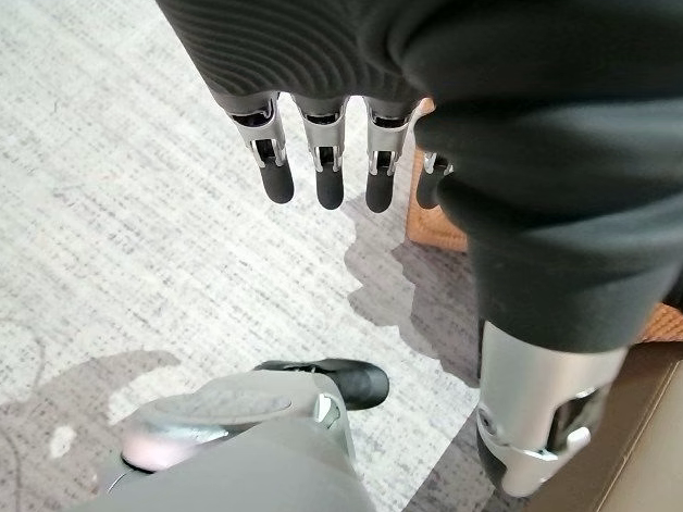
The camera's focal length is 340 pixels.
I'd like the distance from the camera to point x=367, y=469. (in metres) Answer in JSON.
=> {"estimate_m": 0.463}
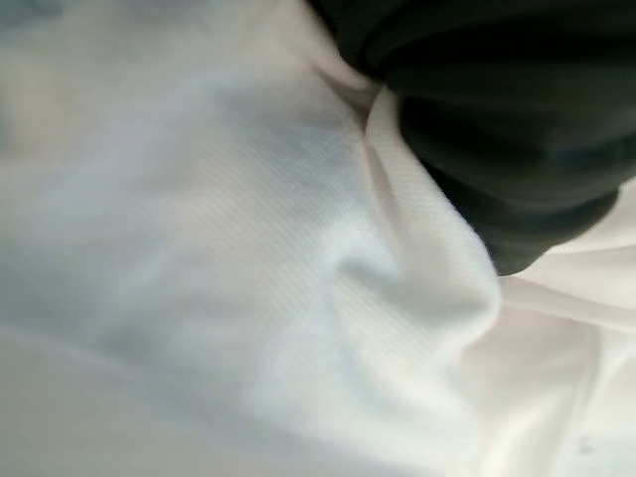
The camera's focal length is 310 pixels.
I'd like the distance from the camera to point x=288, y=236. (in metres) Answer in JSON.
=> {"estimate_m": 0.088}
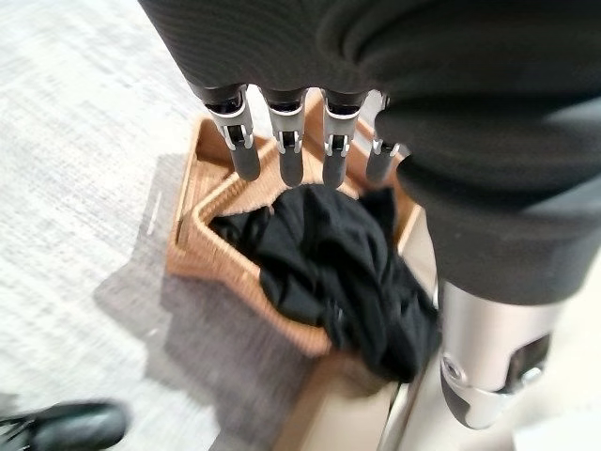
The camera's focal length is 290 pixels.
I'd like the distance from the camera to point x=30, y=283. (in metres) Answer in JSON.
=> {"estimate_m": 0.432}
